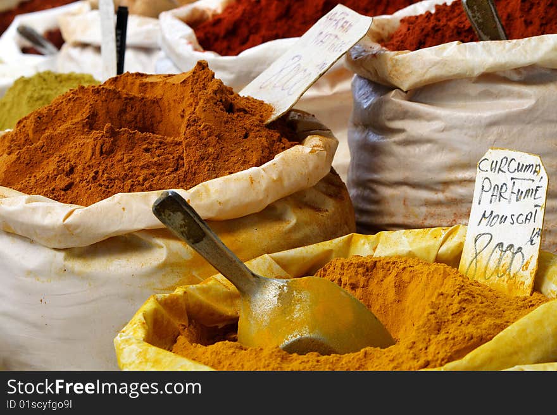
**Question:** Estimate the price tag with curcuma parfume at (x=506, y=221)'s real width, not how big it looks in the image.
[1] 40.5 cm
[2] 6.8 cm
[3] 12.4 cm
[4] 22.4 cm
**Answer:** 2

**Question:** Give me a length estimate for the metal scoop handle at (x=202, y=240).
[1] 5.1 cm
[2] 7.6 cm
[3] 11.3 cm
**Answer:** 3

